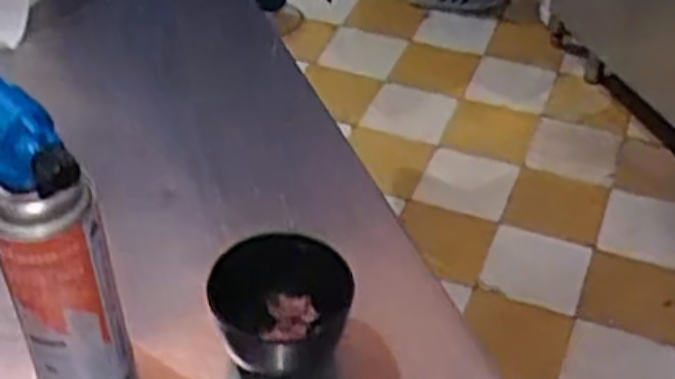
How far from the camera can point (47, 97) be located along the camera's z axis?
0.95m

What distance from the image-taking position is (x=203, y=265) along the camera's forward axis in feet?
3.60

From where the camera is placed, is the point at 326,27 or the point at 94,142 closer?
the point at 94,142

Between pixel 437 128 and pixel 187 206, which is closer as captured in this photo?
pixel 187 206

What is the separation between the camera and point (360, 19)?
2591mm

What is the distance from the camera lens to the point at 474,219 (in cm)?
199.9

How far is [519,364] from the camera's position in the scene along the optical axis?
5.534 feet

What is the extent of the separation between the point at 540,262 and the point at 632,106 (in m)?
0.61

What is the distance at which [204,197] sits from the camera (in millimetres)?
1085

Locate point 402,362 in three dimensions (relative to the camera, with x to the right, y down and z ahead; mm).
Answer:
(48, 126, 666)

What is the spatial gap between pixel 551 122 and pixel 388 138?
0.41 m

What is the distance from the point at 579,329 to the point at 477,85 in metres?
0.82

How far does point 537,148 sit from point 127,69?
1365 millimetres

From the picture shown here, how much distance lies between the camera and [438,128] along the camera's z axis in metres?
2.25

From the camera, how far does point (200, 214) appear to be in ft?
3.58

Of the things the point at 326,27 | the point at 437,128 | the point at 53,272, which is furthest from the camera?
the point at 326,27

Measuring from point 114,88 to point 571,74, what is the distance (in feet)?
5.34

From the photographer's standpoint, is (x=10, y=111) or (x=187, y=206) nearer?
(x=10, y=111)

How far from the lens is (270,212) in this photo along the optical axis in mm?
1160

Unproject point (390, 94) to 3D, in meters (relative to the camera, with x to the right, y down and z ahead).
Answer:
(0.135, -0.241, 2.317)

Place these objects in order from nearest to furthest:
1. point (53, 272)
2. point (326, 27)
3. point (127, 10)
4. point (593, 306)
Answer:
point (53, 272) < point (127, 10) < point (593, 306) < point (326, 27)

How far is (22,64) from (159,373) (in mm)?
435

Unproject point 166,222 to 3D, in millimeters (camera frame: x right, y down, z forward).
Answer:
(-201, 38, 1071)
